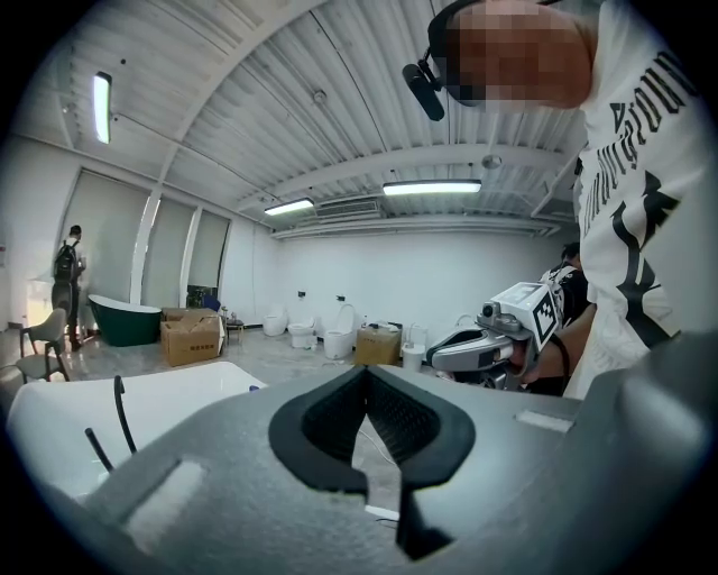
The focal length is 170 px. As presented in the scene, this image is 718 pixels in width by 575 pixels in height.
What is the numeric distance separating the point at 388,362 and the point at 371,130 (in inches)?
116.44

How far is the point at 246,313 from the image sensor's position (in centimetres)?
376.1

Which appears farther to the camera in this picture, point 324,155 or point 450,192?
point 450,192

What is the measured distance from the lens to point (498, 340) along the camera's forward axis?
0.573 ft

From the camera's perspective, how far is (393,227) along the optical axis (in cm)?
322.3

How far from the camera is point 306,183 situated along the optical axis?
224.0 centimetres

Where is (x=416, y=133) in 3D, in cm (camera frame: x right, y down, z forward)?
(58.3, -162.2, 139.7)

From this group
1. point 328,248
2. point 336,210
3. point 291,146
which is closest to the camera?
point 291,146

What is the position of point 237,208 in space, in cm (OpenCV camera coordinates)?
(-274.0, -170.8, 306.7)

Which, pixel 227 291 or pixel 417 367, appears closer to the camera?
pixel 417 367

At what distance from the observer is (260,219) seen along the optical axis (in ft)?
12.118

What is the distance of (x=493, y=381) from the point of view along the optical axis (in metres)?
0.178

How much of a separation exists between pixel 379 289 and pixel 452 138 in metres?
2.668

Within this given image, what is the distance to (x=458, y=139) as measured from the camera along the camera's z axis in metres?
1.341

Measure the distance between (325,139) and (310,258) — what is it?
284.4 cm

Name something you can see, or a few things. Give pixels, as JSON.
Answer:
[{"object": "tub", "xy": [168, 399]}]

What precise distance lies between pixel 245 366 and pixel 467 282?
3.832 metres

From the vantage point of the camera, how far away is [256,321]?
400.3cm
